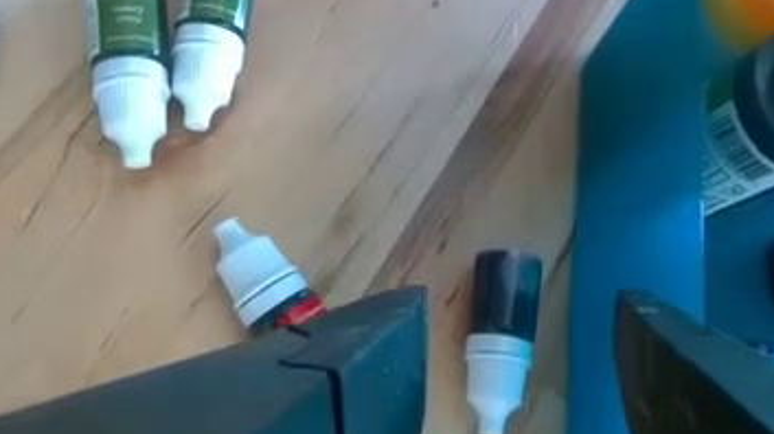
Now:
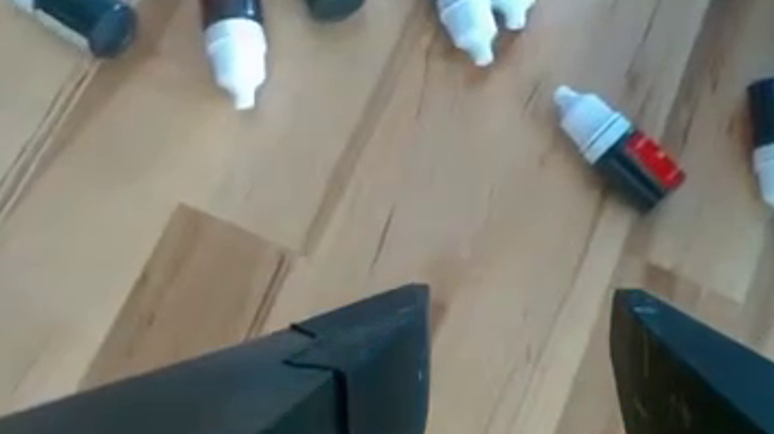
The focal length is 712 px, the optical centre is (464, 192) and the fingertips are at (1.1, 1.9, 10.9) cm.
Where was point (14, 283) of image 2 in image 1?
out of view
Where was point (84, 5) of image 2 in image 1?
out of view
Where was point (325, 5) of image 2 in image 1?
out of view
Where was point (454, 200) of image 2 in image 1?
[44, 346]
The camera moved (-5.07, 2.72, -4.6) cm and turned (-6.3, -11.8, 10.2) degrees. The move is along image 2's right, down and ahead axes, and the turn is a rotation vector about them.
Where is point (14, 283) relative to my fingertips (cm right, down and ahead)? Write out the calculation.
Match in image 1: out of view, so can't triangulate
Depth by eye ~ 20.2 cm
Right of the camera = (x - centre x) * depth / focal length = (14 - 464) * 20.2 / 712 = -12.8 cm
Down from the camera = (y - centre y) * depth / focal length = (283 - 192) * 20.2 / 712 = 2.6 cm
From the fingertips = (right, down, depth) - fingertips = (-12.8, 2.6, 20.2) - (1.1, 1.9, 10.9) = (-13.9, 0.7, 9.3) cm
Would the fingertips close on that exact spot? no
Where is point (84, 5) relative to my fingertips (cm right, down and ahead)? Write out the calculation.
Match in image 1: out of view, so can't triangulate
Depth by eye ~ 20.9 cm
Right of the camera ~ -11.3 cm
Down from the camera ~ -5.6 cm
From the fingertips = (right, down, depth) - fingertips = (-11.3, -5.6, 20.9) - (1.1, 1.9, 10.9) = (-12.4, -7.5, 10.0) cm
Would the fingertips close on that exact spot? no
